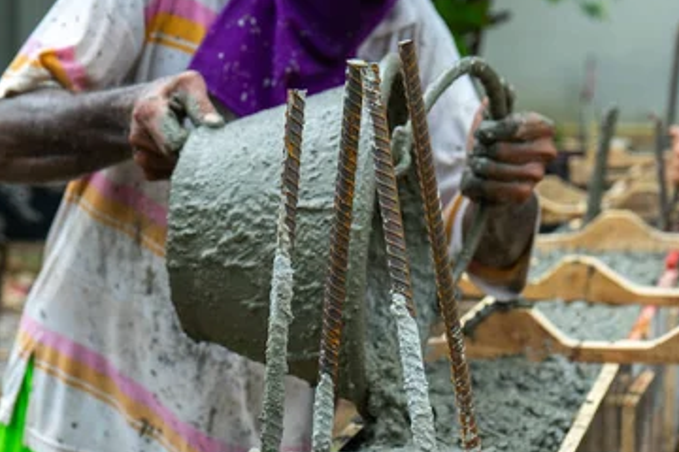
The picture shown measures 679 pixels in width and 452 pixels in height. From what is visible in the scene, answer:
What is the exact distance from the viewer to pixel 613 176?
7021 millimetres

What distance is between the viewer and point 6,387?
2716 millimetres

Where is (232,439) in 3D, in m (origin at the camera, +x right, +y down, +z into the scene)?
(-0.19, 0.38, 2.62)

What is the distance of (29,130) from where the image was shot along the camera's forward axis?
2.47 meters

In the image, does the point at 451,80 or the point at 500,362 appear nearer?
the point at 451,80

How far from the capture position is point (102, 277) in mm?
2631

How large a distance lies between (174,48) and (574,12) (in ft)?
32.5

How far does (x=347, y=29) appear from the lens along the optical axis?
8.37 feet

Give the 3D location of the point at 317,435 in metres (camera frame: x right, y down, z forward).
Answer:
(-0.02, 0.23, 1.63)

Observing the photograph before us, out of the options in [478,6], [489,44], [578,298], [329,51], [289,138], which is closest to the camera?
[289,138]

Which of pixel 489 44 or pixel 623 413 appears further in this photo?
pixel 489 44

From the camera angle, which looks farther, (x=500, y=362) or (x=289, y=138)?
(x=500, y=362)

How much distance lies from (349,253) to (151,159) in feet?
1.66

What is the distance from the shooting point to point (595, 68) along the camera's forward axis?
1197 centimetres

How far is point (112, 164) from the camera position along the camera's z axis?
2.45m

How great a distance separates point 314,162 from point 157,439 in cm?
82

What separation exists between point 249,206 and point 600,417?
0.91 meters

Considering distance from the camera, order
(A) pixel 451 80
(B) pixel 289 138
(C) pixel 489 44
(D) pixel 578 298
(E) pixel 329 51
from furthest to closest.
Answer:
(C) pixel 489 44, (D) pixel 578 298, (E) pixel 329 51, (A) pixel 451 80, (B) pixel 289 138

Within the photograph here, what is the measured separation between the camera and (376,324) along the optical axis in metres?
2.18

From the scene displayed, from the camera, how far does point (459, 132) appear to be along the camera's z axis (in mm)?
2782

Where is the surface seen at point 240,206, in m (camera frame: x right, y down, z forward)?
(-0.13, -0.03, 2.00)

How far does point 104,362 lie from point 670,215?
114 inches

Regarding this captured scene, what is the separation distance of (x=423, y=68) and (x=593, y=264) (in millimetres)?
917
